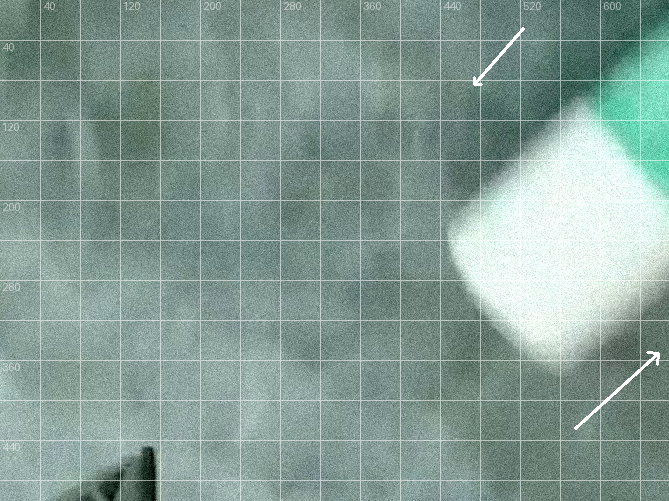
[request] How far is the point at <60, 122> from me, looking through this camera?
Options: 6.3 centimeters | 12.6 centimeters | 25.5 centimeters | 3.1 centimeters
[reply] 12.6 centimeters
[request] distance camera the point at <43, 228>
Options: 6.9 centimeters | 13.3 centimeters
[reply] 13.3 centimeters
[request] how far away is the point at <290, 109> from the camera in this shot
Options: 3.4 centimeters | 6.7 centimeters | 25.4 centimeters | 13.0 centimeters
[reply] 13.0 centimeters
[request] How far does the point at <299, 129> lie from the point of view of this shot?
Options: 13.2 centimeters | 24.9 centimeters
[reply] 13.2 centimeters
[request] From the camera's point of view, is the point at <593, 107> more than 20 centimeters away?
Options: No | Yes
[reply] No
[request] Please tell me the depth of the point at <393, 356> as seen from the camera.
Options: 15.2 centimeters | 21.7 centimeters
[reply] 15.2 centimeters
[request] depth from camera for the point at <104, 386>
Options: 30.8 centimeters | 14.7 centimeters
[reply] 14.7 centimeters
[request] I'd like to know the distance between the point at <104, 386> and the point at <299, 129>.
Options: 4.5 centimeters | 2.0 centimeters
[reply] 4.5 centimeters
